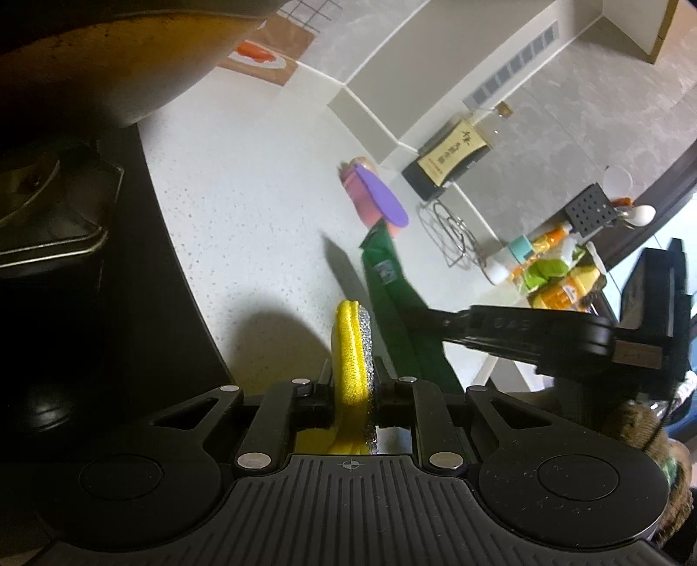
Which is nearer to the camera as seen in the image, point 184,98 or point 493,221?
point 184,98

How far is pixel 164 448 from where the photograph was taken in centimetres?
5.9

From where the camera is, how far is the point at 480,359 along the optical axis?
400 millimetres

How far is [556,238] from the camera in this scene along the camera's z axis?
2.314 ft

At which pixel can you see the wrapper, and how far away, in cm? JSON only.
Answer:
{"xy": [392, 300], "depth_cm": 25.5}

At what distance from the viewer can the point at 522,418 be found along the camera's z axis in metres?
0.077

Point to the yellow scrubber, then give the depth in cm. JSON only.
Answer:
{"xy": [350, 348], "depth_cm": 11.0}

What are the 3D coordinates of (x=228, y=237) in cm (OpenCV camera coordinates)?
(-9.0, -3.7, 23.1)

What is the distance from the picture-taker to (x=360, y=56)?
552 millimetres

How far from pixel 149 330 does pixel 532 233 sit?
2.435ft

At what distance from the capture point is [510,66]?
49.0 cm

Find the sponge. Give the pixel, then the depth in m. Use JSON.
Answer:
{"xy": [350, 370], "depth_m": 0.105}

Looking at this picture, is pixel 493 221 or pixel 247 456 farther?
pixel 493 221

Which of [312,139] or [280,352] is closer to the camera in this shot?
[280,352]

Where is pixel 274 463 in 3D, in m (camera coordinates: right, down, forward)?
(-0.016, 0.037, 0.060)

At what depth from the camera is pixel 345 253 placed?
328mm

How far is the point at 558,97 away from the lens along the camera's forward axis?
525 millimetres

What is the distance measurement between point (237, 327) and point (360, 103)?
56.9 centimetres

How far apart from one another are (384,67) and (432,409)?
0.676 meters

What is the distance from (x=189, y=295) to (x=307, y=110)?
0.473m
